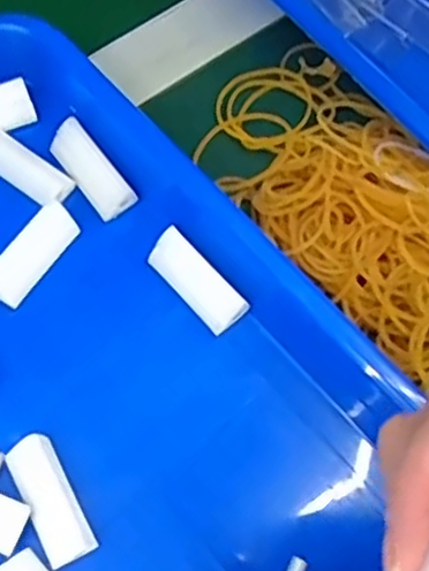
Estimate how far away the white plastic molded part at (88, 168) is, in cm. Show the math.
Endpoints: (59, 126), (125, 211)
Real size ≈ 4.7 cm
Apparent size = √((125 − 59)² + (211 − 126)²) = 108 px
Focal length ≈ 760 px
Depth = focal length × real size / apparent size = 760 × 4.7 / 108 = 33.1 cm
